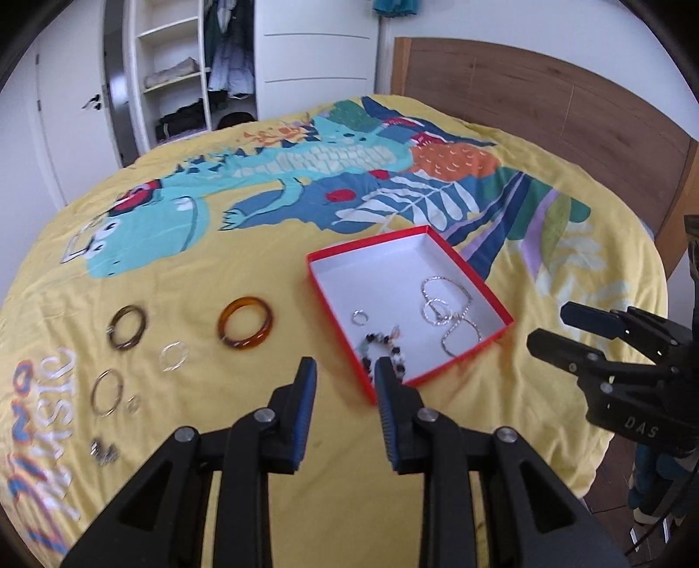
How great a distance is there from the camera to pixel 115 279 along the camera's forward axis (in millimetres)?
350

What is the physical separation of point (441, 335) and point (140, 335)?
0.40m

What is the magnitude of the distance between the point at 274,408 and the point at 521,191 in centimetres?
61.1

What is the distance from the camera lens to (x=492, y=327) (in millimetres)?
315

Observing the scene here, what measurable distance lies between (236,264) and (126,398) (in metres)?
0.25

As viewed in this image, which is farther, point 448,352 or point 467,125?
point 467,125

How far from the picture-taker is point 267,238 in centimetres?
41.9

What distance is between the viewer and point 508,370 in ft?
0.91

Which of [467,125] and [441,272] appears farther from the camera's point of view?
[467,125]

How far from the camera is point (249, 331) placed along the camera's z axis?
1.024 ft

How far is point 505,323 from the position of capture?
0.993ft

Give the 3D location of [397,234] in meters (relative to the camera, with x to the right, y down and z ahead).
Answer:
(0.078, -0.090, 0.394)

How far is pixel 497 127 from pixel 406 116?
1.232 ft

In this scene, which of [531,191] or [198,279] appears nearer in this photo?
[198,279]

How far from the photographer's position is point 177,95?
1.07 m

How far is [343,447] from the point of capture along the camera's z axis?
8.95 inches

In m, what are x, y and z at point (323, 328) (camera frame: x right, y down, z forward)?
(-0.026, 0.041, 0.316)

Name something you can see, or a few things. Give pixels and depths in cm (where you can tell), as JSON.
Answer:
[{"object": "beaded bracelet", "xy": [392, 348]}, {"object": "red box", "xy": [472, 279], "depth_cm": 34.6}, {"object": "clear ring", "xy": [174, 356]}, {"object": "bedspread", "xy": [261, 244], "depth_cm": 41.0}, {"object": "open wardrobe", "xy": [188, 74]}, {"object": "thin hoop", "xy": [105, 392]}]
